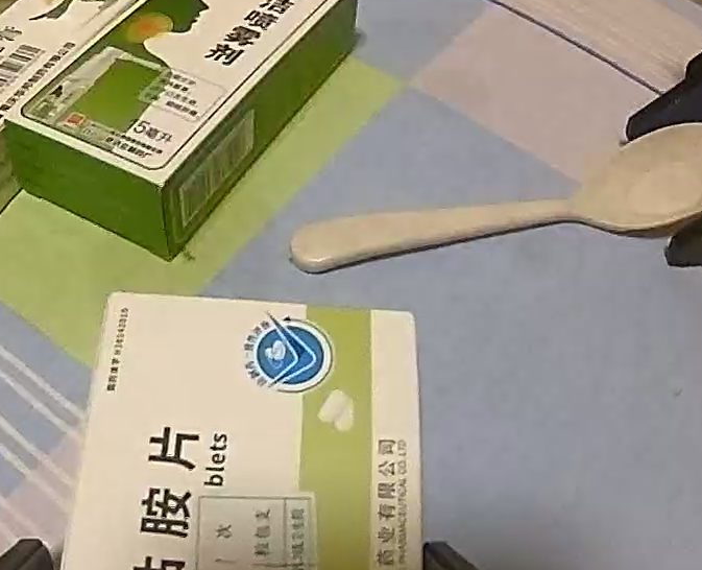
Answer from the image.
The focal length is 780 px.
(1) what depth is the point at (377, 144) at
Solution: 24.9 cm.
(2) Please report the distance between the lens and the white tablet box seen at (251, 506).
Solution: 16.7 cm.
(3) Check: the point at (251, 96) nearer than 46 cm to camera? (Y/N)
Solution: Y.
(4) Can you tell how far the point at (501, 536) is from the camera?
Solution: 18.0 cm.
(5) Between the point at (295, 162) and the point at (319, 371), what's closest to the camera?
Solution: The point at (319, 371).
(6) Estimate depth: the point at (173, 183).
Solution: 19.3 cm.
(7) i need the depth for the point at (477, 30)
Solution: 29.3 cm.
